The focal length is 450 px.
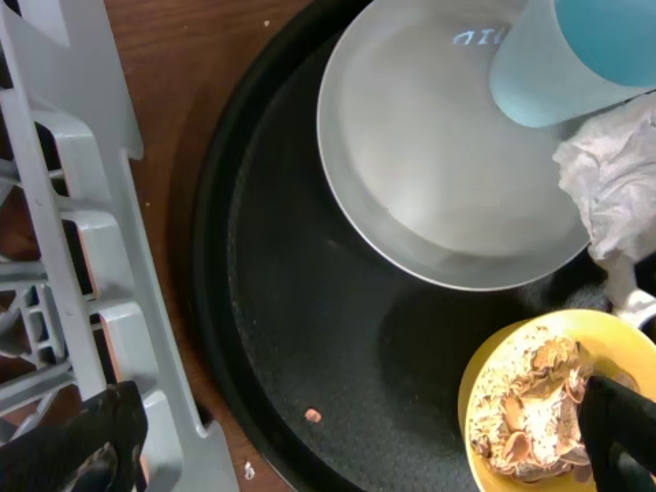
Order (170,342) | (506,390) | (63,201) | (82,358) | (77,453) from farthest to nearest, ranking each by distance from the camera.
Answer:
(506,390) > (170,342) > (63,201) > (82,358) > (77,453)

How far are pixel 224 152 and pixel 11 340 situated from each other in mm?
145

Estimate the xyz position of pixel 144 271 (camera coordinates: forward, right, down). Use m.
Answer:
(0.217, -0.086, 0.012)

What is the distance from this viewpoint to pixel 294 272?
260 mm

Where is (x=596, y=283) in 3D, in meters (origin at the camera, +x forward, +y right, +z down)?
(0.268, 0.171, 0.024)

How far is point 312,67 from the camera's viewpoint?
264mm

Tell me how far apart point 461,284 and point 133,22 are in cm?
24.3

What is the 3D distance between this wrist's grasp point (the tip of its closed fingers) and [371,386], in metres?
0.172

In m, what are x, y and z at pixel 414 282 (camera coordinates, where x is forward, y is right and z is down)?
(0.263, 0.052, 0.022)

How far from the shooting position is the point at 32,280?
232 mm

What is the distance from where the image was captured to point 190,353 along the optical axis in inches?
9.96

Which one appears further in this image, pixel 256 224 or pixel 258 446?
pixel 256 224

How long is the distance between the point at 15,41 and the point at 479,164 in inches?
8.98

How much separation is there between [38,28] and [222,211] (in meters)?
0.113

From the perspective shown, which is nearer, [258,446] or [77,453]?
[77,453]

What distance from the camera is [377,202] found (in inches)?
10.29

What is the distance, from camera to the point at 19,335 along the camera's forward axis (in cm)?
24.1

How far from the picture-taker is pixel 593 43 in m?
0.185

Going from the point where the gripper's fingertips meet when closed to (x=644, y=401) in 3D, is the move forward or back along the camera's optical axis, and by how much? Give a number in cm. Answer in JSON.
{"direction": "back", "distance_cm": 1.9}

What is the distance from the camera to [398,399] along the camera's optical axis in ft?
0.849

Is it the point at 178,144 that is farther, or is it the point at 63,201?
the point at 178,144

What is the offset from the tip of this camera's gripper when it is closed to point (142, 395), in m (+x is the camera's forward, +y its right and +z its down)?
(0.095, -0.084, 0.028)

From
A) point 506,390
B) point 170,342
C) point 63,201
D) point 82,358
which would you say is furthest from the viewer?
point 506,390

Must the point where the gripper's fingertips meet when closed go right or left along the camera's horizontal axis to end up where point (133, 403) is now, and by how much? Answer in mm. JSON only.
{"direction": "left", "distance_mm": 47}

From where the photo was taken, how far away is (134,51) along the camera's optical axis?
0.265 meters

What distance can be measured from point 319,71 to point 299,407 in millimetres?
197
